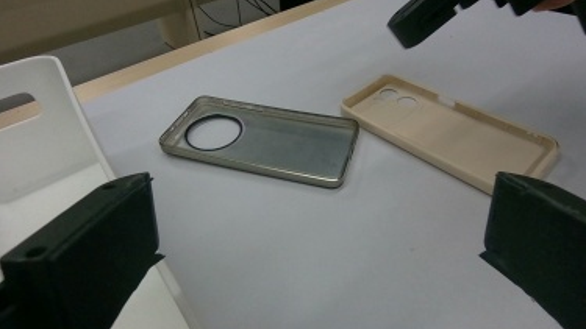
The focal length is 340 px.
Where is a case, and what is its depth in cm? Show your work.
Location: (460, 139)
Endpoints: (349, 98), (542, 174)
Span in the image = sqrt((542 - 349)**2 + (174 - 98)**2) = 207 px
Actual span ~ 16.7 cm
Distance from the camera = focal length * actual span / span in the image = 340 * 16.7 / 207 = 27.4 cm
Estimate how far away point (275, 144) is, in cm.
29.5
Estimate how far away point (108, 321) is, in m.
0.069
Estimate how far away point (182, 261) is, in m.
0.215
